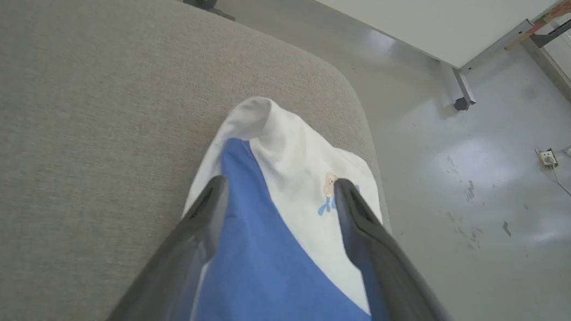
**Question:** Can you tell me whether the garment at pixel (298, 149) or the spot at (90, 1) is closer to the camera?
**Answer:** the garment at pixel (298, 149)

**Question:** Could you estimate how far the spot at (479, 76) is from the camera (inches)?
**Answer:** about 57.0in

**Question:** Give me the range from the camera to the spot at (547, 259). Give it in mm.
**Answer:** about 1012mm

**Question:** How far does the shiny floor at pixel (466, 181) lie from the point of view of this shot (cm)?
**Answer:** about 98.6cm

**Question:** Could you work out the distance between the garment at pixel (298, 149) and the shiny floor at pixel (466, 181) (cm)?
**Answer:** about 103.5cm

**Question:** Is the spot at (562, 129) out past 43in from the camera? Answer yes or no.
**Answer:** yes

